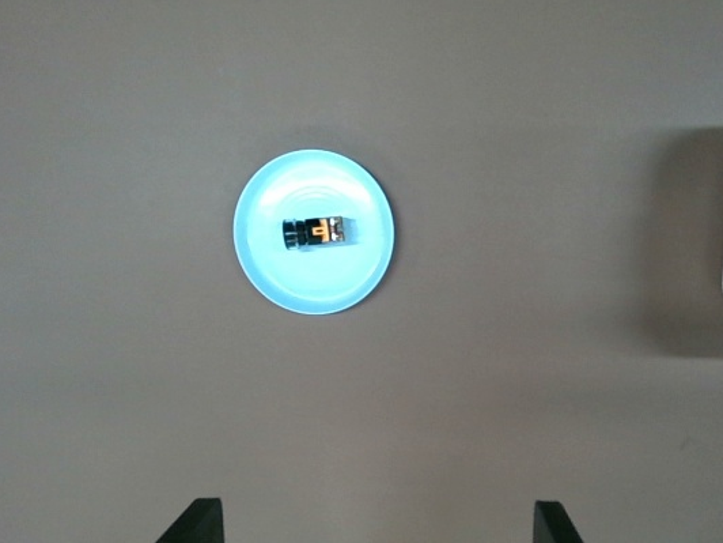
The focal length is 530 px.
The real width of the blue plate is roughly 183 mm.
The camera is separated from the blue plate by 619 mm.
